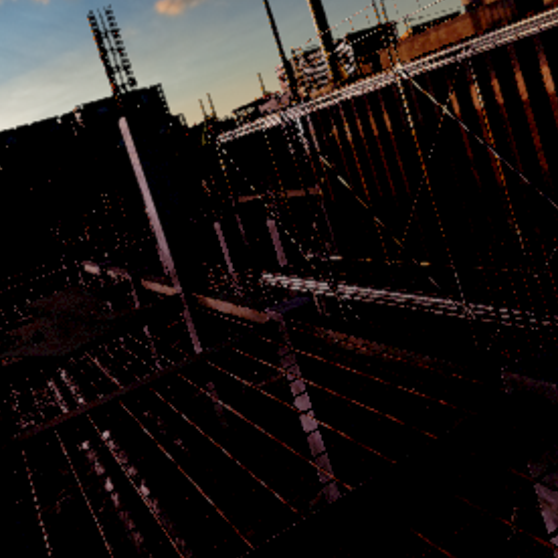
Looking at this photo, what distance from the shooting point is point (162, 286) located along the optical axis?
16.5 metres

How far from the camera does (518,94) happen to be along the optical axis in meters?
10.3

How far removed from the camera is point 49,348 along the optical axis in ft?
43.5

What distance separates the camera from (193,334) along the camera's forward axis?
15054mm

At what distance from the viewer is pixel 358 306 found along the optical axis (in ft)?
56.4

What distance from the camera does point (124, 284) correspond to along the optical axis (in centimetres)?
1918

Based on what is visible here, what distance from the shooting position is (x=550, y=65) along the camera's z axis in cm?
948

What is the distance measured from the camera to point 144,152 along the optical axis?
13.9 m

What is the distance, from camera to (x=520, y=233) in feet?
36.6
